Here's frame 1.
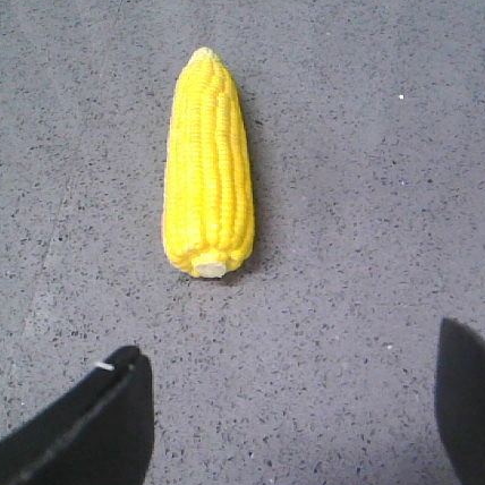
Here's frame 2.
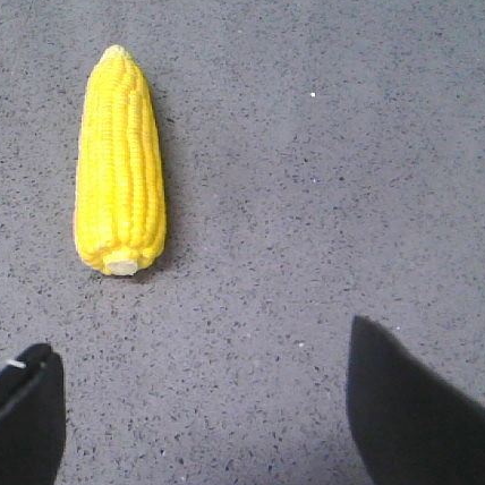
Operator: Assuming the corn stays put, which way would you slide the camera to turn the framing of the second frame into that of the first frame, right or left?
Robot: Left
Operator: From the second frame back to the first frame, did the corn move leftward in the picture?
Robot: No
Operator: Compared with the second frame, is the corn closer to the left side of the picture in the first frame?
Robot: No
